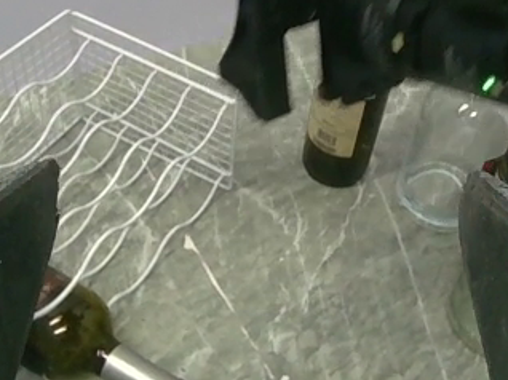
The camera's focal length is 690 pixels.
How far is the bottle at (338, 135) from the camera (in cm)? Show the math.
True size ≈ 7.1 cm
Edges: (307, 129), (374, 143)
Apparent size = √((374 - 307)² + (143 - 129)²) = 68 px
Depth = focal length × true size / apparent size = 690 × 7.1 / 68 = 72.0 cm
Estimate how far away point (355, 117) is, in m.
0.679
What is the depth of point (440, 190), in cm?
69.6
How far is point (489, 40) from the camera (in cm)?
30.1
